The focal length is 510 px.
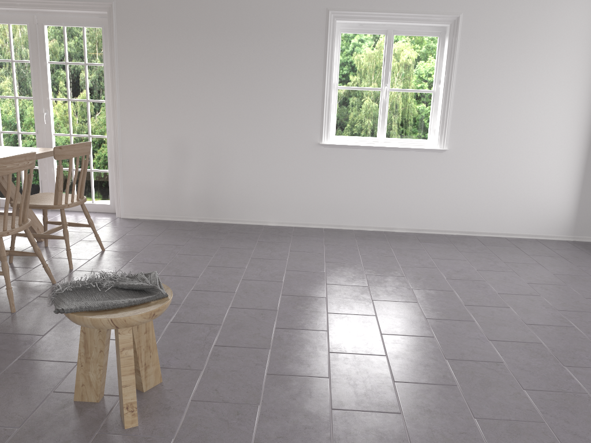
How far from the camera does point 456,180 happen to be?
5059 mm

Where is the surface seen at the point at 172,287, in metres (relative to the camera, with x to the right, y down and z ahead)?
(-0.84, 0.45, 3.48)

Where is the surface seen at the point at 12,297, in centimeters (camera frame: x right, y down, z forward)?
(-166, 45, 300)

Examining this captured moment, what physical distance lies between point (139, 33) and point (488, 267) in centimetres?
381

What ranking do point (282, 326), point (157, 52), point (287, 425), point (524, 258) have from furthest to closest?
point (157, 52) > point (524, 258) > point (282, 326) > point (287, 425)

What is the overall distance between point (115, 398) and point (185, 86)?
3461 millimetres

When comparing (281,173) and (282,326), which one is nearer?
(282,326)

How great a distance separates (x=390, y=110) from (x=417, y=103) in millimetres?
275

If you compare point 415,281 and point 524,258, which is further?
point 524,258

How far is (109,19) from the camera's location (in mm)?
4867

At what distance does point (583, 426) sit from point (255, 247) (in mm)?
2859

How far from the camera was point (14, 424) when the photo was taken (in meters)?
2.01

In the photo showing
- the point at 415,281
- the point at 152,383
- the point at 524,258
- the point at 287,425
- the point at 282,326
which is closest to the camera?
the point at 287,425

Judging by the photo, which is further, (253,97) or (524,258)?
(253,97)

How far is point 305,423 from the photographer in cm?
209

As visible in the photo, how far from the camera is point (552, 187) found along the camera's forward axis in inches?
198

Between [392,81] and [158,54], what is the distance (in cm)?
229

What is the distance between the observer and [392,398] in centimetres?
229

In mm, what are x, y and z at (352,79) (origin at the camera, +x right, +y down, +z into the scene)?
(570, -1406, 5079)

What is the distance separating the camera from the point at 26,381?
2.30 meters

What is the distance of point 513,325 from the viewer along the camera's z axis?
10.2 ft

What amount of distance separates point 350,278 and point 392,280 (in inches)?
12.5

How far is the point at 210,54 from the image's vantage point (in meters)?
4.88
